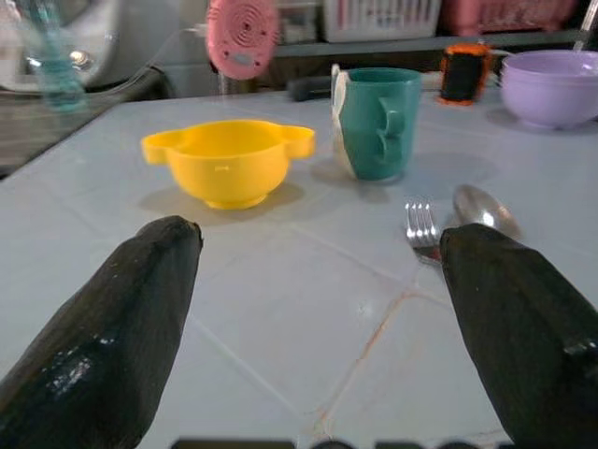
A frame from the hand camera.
depth of the spot at (478, 146)
I need it in cm.
Answer:
Roughly 44.2 cm.
Is the distance from the camera to the spot at (81, 57) greater than the distance to the spot at (500, 396)? True or false?
Answer:
True.
the depth at the spot at (526, 281)? I need it in cm.
Answer:
Roughly 6.8 cm.
checking depth order, the spot at (222, 267) or the spot at (105, 212) nearer the camera?
Answer:
The spot at (222, 267).
Depth of the spot at (215, 271) from the viewer? I need it in cm.
Answer:
Roughly 25.4 cm.
Straight-line distance, the spot at (500, 396) to the spot at (526, 281)? I need it in cm.
Answer:
Roughly 2.5 cm.
How far would I have to move to get from the spot at (215, 271) to the spot at (105, 212) in a straight line? I need it in cm.
Answer:
Roughly 14.6 cm.
